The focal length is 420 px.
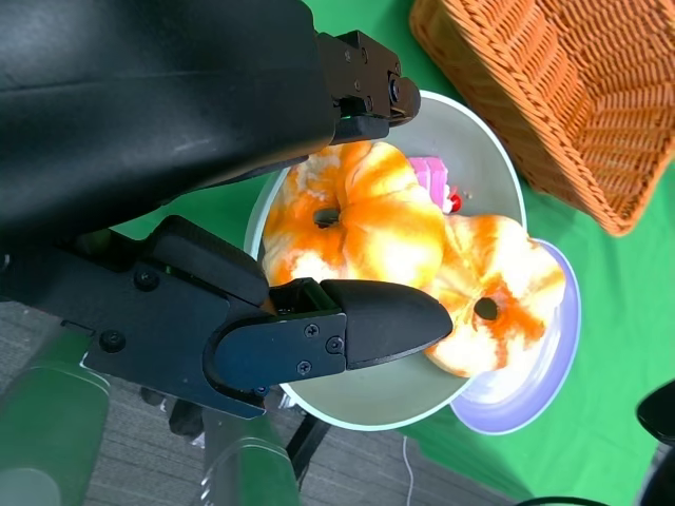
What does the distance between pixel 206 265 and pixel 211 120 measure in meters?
0.04

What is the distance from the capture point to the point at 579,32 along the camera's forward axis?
0.38 metres

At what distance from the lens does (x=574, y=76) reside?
0.41 m

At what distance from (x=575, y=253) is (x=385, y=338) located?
1.398 ft

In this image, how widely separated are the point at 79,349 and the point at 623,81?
602mm

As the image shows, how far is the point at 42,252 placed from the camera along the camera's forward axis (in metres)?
0.07

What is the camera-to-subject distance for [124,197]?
59mm

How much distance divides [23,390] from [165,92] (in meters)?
0.38

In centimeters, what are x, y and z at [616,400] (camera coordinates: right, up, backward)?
(36.4, -19.6, -54.2)

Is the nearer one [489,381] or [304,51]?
[304,51]

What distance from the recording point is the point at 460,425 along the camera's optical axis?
0.42m

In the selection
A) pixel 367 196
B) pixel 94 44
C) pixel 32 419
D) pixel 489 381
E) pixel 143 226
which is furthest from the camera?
pixel 489 381

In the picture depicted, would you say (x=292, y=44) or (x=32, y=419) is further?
(x=32, y=419)

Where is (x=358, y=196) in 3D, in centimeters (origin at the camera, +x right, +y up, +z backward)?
(0.7, 2.7, -19.5)

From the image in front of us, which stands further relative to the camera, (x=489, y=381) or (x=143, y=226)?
(x=489, y=381)

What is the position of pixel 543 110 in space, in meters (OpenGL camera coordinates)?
(0.140, 0.101, -0.286)

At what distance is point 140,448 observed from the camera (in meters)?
0.87

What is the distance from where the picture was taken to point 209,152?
0.06m

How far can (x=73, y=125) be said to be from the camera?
0.05 metres

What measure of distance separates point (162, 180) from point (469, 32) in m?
0.25

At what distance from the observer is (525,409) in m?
0.42

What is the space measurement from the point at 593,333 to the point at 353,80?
1.662 feet

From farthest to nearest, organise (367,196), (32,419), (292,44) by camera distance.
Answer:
(32,419) → (367,196) → (292,44)
